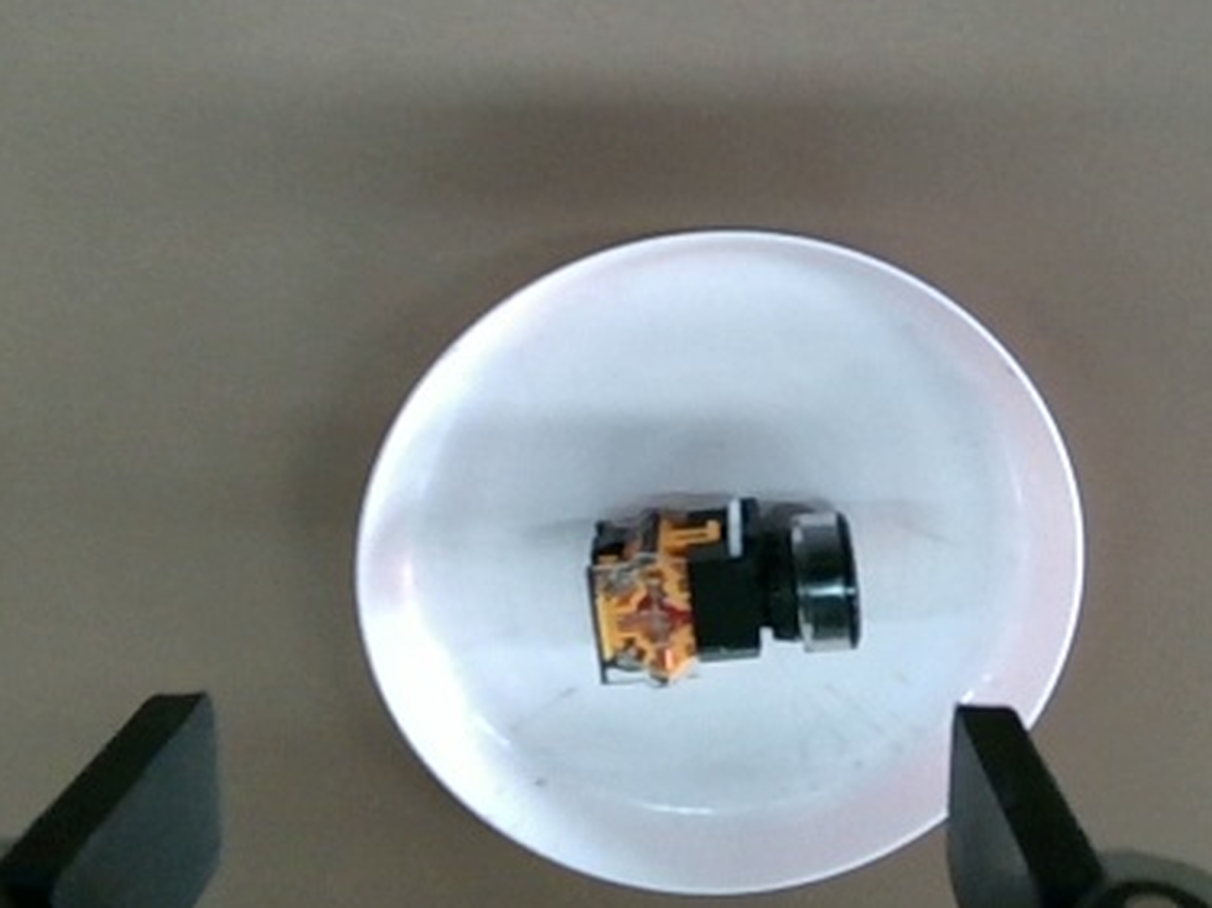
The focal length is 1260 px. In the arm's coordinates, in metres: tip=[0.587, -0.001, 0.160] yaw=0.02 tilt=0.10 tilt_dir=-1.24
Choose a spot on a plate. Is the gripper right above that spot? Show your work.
Plate: pixel (702, 363)
Going straight down, the gripper lands at: (609, 380)
Offset right in the image ≈ 0.024 m
Offset up in the image ≈ 0.005 m
Image right, in the arm's axes = (cos(yaw), sin(yaw)) = (cos(0.02), sin(0.02)) = (1.000, 0.020)
Image up, in the arm's axes = (-sin(yaw), cos(yaw)) = (-0.020, 1.000)
Move = offset right × image right + offset up × image up = 0.024 × (1.000, 0.020) + 0.005 × (-0.020, 1.000) = (0.024, 0.005) m
Goal = tip + move = (0.587, -0.001) + (0.024, 0.005) = (0.611, 0.004) m
Length of the move = √(0.024² + 0.005²) = 0.025 m
Lined up (within 0.02 m)? 0.025 ≥ 0.02, so no
